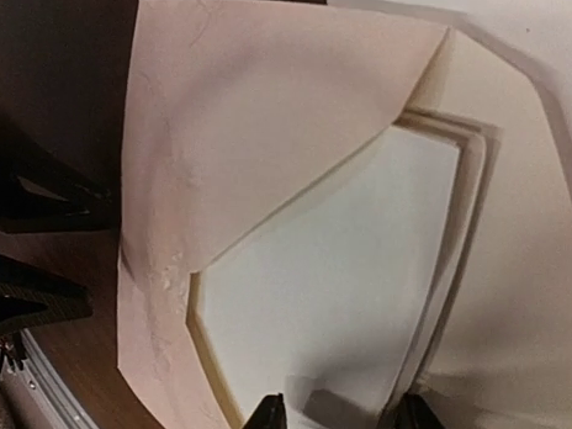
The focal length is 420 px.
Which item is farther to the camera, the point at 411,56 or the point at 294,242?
the point at 294,242

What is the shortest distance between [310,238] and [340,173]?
1.7 cm

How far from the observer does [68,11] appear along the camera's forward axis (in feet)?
0.548

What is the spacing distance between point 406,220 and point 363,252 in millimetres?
12

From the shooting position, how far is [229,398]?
124 millimetres

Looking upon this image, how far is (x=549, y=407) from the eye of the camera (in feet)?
0.226

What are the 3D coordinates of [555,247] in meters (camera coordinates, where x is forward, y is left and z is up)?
(0.064, -0.048, -0.006)

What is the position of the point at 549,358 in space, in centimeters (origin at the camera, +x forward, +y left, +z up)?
(6.8, -5.1, -2.9)

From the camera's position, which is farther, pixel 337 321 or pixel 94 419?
pixel 94 419

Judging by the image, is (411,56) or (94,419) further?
(94,419)

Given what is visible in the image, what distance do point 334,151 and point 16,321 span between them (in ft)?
0.419

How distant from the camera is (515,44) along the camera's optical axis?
62 mm

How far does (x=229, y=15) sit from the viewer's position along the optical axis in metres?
0.099

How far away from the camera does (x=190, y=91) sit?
111 mm

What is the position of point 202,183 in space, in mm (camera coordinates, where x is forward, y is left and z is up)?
(113, 23, 8)

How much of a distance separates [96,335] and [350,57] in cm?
19.6

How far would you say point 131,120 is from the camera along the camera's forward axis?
0.135 meters

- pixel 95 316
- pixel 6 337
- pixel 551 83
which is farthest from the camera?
pixel 6 337

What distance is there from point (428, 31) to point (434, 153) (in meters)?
0.023

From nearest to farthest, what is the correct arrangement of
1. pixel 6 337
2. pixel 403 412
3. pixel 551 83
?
pixel 551 83 → pixel 403 412 → pixel 6 337

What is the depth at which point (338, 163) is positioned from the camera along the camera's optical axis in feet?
0.275

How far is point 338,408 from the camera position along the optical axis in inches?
3.82

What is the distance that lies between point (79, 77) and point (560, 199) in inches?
7.20
